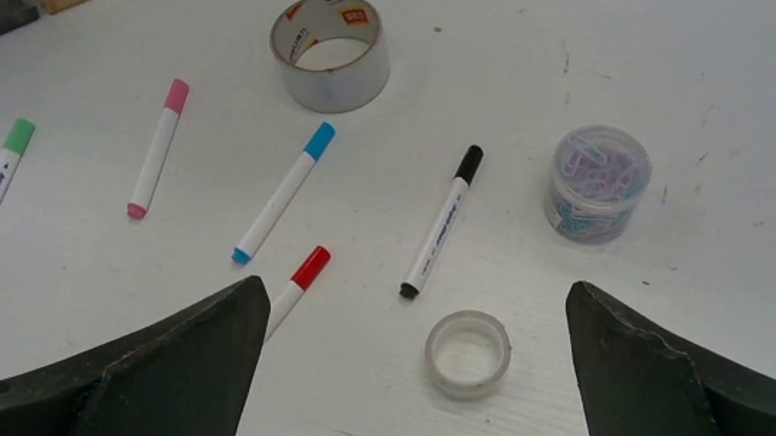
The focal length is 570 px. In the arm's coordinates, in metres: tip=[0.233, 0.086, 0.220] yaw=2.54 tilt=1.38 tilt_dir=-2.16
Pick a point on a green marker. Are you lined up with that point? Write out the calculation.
Green marker: pixel (22, 133)
Going straight down, the gripper lands at: (451, 426)
Error right in the image ≈ -0.338 m
Error up in the image ≈ 0.217 m
Image right, in the arm's axes = (cos(yaw), sin(yaw)) = (cos(2.54), sin(2.54)) = (-0.824, 0.566)
Image up, in the arm's axes = (-sin(yaw), cos(yaw)) = (-0.566, -0.824)
Move = error right × image right + error up × image up = -0.338 × (-0.824, 0.566) + 0.217 × (-0.566, -0.824) = (0.156, -0.370) m
Goal = tip + move = (0.233, 0.086) + (0.156, -0.370) = (0.389, -0.284) m
Length of the move = √(0.156² + (-0.370)²) = 0.402 m
Lined up (within 0.02 m)? 0.402 ≥ 0.02, so no
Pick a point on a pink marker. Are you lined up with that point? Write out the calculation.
Pink marker: pixel (137, 209)
Going straight down, the gripper lands at: (451, 426)
Error right in the image ≈ -0.225 m
Error up in the image ≈ 0.146 m
Image right, in the arm's axes = (cos(yaw), sin(yaw)) = (cos(2.54), sin(2.54)) = (-0.824, 0.566)
Image up, in the arm's axes = (-sin(yaw), cos(yaw)) = (-0.566, -0.824)
Move = error right × image right + error up × image up = -0.225 × (-0.824, 0.566) + 0.146 × (-0.566, -0.824) = (0.103, -0.248) m
Goal = tip + move = (0.233, 0.086) + (0.103, -0.248) = (0.336, -0.162) m
Length of the move = √(0.103² + (-0.248)²) = 0.269 m
Lined up (within 0.02 m)? 0.269 ≥ 0.02, so no
